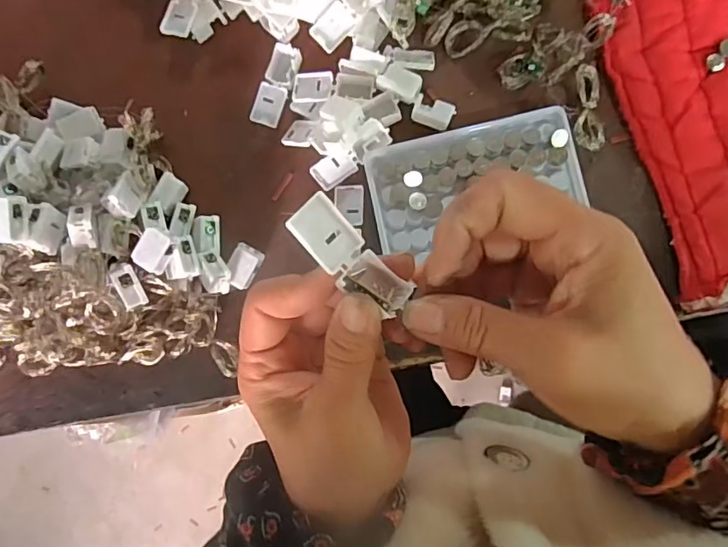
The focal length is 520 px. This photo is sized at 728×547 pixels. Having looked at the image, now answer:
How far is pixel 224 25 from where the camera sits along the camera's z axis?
14.70 inches

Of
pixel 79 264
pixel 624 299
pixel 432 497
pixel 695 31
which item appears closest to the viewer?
pixel 624 299

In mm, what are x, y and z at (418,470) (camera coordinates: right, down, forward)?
(29, 109, 288)

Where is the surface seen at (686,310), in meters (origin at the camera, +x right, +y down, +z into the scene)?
(0.195, 0.023, 0.330)

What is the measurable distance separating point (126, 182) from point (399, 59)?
0.644 ft

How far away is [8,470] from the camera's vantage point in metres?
1.092

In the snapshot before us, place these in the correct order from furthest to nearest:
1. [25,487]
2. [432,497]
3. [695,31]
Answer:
[25,487] → [695,31] → [432,497]

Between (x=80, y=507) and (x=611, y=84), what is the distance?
1.197 meters

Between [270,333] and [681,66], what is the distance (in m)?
0.309

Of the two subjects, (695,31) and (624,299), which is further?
(695,31)

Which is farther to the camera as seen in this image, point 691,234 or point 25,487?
point 25,487

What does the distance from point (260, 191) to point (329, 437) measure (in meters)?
0.206

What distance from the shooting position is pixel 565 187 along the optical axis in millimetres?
342

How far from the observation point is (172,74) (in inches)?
14.84

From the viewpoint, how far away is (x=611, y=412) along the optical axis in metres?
0.186

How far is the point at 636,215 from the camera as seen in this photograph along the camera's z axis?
1.112 feet

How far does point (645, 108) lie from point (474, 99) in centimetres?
10.5

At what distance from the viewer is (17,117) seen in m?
0.362

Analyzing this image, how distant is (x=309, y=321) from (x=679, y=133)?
0.876ft

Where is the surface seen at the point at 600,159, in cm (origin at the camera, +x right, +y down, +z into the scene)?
(15.0, -7.2, 34.8)

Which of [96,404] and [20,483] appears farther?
[20,483]

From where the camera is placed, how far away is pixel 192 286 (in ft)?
1.114

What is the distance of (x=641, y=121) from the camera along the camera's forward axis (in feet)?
1.130
